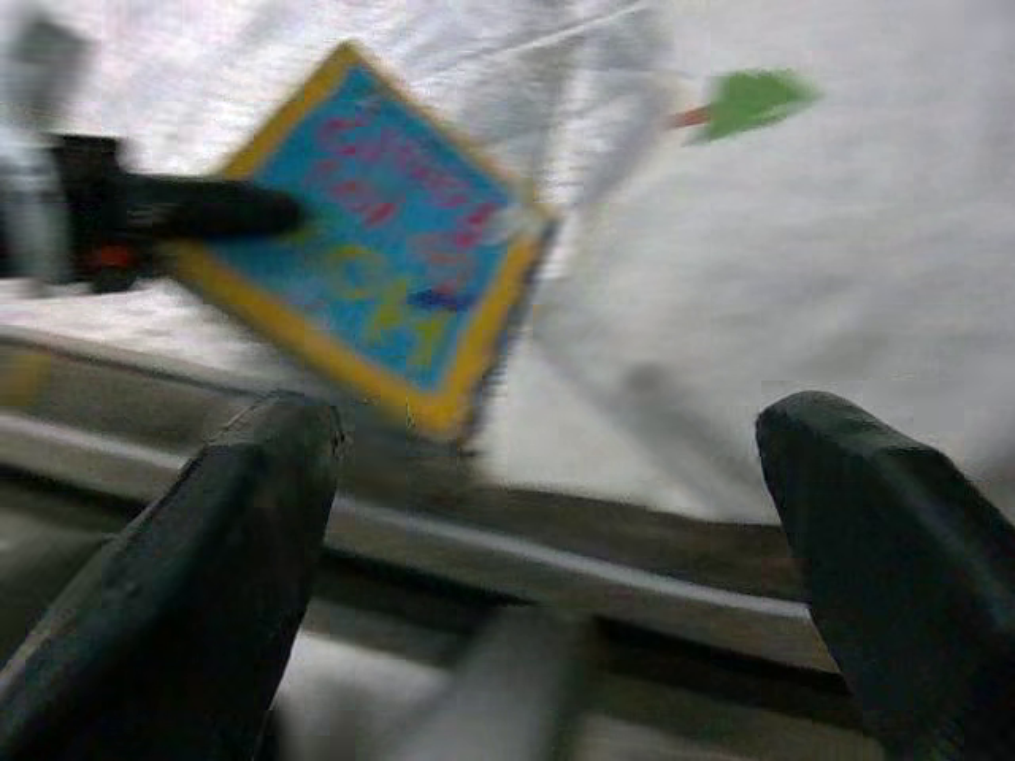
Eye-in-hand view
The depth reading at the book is 33cm.
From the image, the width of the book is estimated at 16cm.
